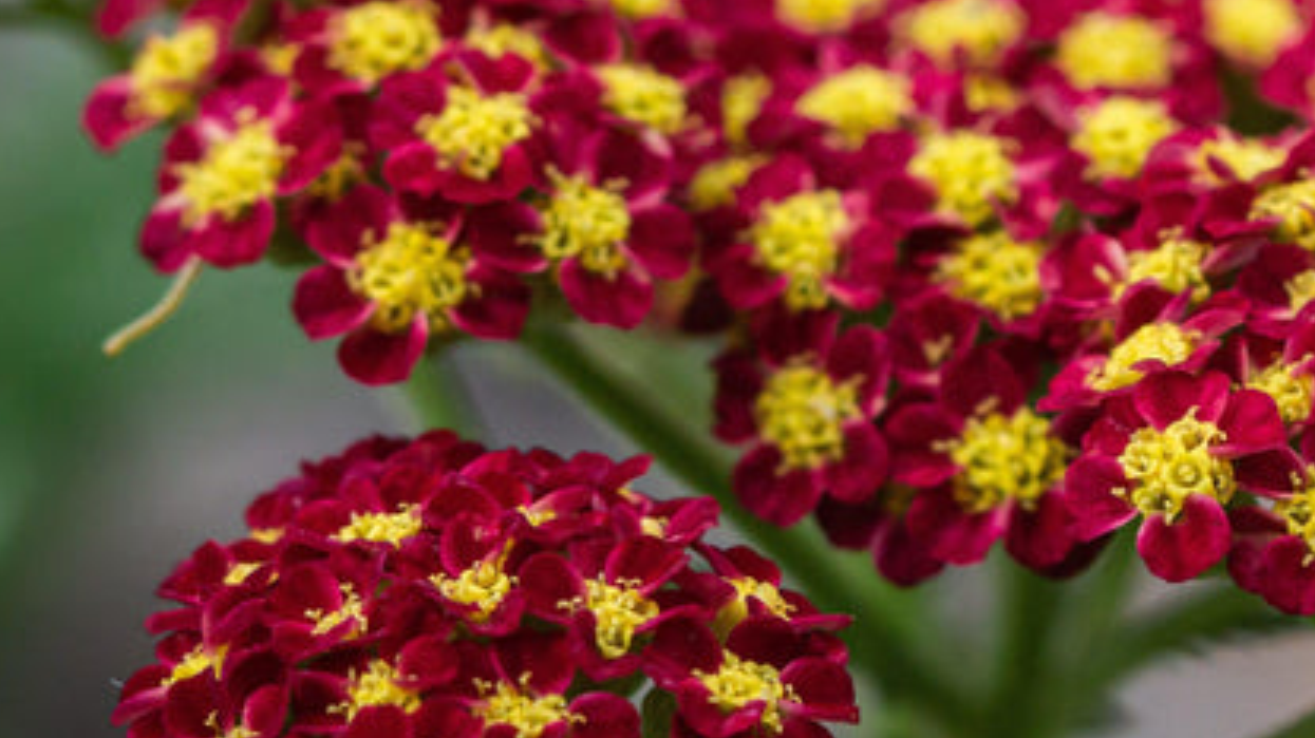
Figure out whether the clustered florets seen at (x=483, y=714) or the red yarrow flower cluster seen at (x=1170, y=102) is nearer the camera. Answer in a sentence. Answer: Comparing the red yarrow flower cluster seen at (x=1170, y=102) with the clustered florets seen at (x=483, y=714), the nearer to the camera is the clustered florets.
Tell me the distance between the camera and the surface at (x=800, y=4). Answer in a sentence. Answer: The surface at (x=800, y=4) sits 0.148 m from the camera.
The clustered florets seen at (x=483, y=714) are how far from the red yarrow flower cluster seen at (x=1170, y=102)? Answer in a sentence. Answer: A straight line from the red yarrow flower cluster seen at (x=1170, y=102) to the clustered florets seen at (x=483, y=714) would be 0.034 m long.
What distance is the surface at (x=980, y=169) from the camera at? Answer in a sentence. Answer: The surface at (x=980, y=169) lies at roughly 0.139 m from the camera.
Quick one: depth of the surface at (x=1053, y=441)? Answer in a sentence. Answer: Looking through the camera, the surface at (x=1053, y=441) is about 0.133 m away.
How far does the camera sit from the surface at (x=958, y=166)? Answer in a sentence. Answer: Measured from the camera, the surface at (x=958, y=166) is 0.139 m away.
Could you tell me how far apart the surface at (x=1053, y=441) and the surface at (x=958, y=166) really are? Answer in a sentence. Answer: Going straight from the surface at (x=1053, y=441) to the surface at (x=958, y=166) covers 0.011 m.
